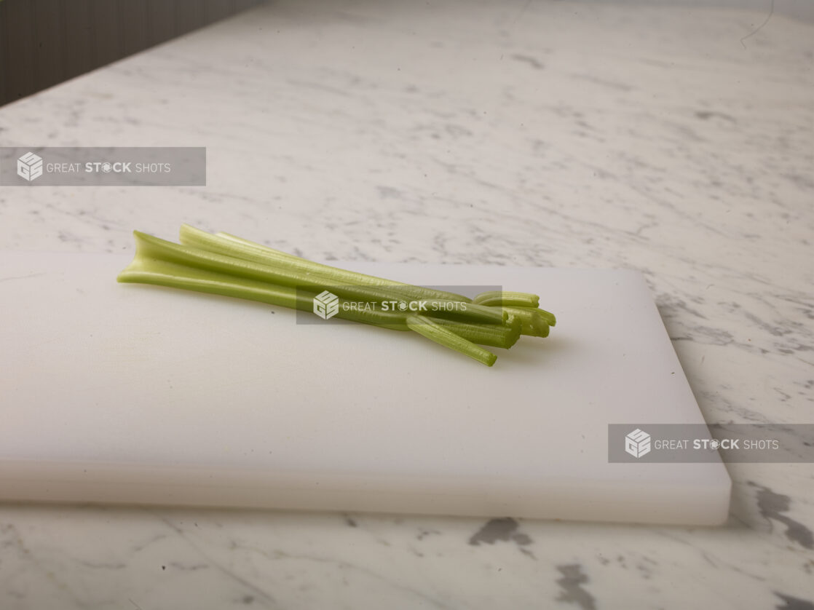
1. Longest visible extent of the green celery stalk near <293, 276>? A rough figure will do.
Approximately 20 centimetres
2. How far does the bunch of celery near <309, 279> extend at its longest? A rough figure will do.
Approximately 22 centimetres
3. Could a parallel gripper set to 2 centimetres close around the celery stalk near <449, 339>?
Yep
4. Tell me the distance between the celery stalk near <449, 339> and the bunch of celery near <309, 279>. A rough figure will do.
Approximately 9 centimetres
